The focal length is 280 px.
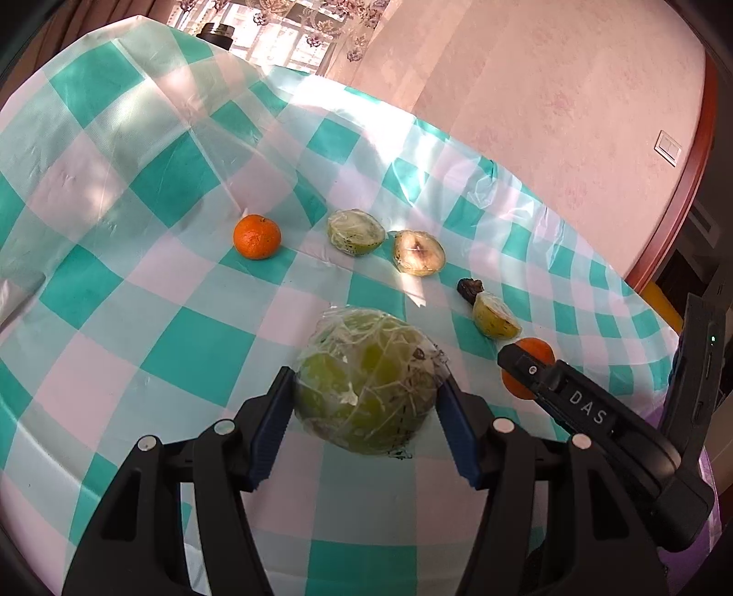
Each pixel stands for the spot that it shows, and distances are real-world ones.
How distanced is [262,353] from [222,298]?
0.054 m

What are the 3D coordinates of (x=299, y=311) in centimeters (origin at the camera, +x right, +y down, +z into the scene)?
(-4.8, 0.7, 20.7)

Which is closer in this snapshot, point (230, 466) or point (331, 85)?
point (230, 466)

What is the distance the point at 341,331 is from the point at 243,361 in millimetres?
85

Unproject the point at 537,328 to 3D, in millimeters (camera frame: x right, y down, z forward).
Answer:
(260, 41, 367)

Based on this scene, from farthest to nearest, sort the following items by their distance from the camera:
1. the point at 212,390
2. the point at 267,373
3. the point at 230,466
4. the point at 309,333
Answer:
the point at 309,333
the point at 267,373
the point at 212,390
the point at 230,466

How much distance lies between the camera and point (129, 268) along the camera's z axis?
15.5cm

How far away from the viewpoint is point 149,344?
13.0 centimetres

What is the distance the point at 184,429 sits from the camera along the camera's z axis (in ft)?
0.354

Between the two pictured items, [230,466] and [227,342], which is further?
[227,342]

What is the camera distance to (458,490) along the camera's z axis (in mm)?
140

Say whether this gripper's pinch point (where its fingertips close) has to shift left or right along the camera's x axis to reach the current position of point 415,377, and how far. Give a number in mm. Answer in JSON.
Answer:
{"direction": "right", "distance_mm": 18}

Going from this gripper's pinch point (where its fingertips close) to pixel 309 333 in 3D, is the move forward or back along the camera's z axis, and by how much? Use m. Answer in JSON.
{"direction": "forward", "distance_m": 0.063}

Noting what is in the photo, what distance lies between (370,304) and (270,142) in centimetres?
20.4

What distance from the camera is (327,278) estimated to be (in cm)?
25.0

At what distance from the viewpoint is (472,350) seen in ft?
0.849

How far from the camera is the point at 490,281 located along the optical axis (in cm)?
39.2

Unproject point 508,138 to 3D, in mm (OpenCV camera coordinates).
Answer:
(476, -539, 732)

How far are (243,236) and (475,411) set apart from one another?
0.206 m

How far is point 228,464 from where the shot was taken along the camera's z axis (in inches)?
2.40

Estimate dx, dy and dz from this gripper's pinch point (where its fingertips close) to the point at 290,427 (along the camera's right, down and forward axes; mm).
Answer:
(-39, 32, 6)

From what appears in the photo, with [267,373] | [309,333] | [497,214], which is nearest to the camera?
[267,373]

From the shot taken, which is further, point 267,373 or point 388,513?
point 267,373

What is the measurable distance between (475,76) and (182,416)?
45.92 inches

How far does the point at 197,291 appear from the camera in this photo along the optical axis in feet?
0.576

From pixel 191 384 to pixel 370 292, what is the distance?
0.176m

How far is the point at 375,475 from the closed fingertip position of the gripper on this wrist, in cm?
6.0
